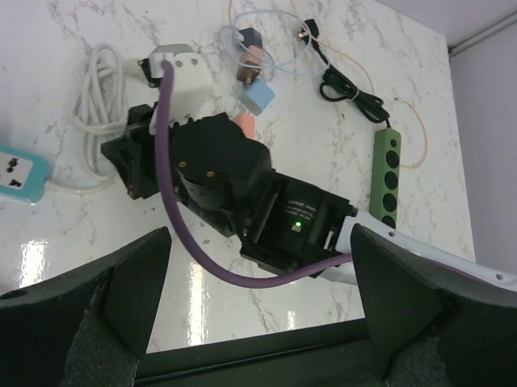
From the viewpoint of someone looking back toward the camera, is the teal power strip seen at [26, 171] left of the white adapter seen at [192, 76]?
no
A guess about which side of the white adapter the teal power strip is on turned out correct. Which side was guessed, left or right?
left
